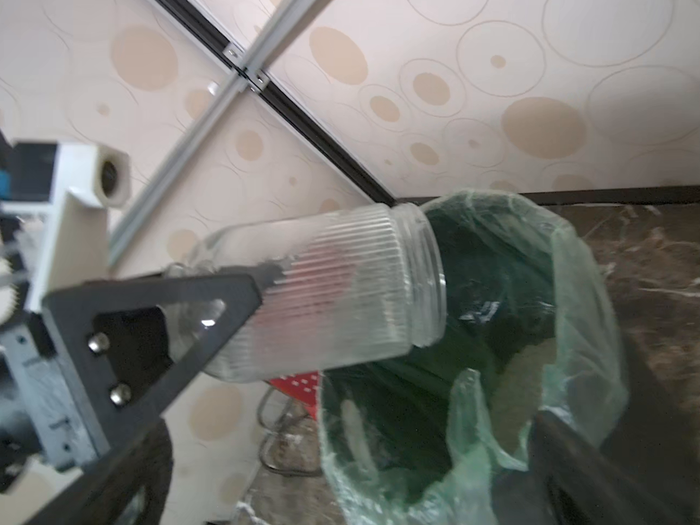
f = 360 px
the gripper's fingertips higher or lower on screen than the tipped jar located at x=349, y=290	lower
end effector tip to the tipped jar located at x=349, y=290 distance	8.0 cm
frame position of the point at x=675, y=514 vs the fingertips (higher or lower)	lower
